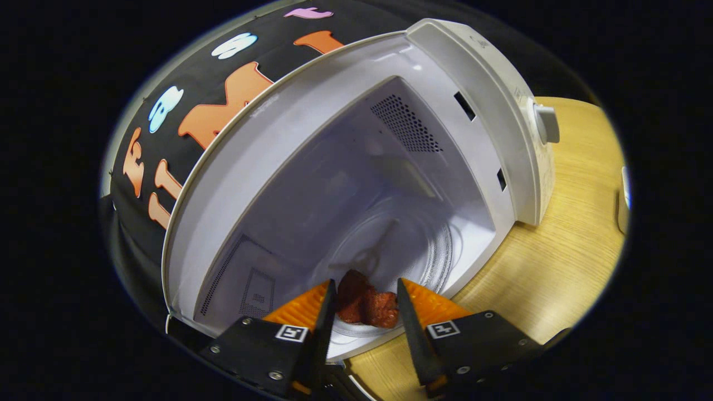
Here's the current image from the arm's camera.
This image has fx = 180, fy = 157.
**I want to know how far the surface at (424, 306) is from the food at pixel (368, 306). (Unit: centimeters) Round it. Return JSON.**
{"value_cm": 8}

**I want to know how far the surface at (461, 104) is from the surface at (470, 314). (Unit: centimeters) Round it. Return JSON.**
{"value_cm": 14}

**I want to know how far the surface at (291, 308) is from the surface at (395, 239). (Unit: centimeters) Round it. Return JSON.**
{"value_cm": 17}

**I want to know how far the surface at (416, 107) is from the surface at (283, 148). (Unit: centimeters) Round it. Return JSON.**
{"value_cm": 8}

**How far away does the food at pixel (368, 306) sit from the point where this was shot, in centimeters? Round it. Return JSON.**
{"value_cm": 16}

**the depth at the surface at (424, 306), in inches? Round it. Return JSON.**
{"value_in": 4}

